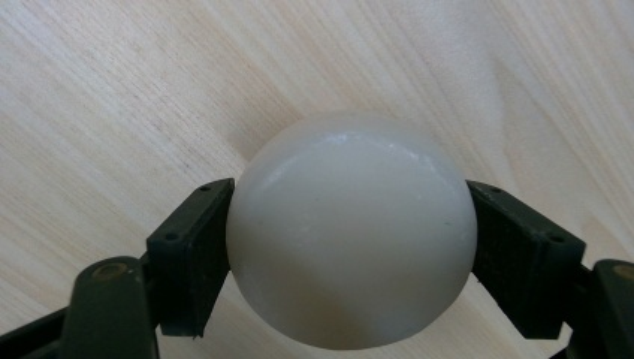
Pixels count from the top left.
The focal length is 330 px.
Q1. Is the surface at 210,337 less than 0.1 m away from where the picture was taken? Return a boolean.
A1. False

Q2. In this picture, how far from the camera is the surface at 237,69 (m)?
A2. Approximately 0.120 m.

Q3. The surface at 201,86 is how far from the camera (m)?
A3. Approximately 0.121 m.

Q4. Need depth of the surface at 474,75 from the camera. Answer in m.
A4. Approximately 0.126 m.

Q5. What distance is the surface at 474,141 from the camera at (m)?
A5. Approximately 0.134 m.

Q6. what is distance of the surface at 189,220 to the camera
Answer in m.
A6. Approximately 0.073 m.

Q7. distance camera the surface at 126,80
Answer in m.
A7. Approximately 0.118 m.

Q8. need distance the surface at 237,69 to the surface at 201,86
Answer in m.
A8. Approximately 0.015 m.

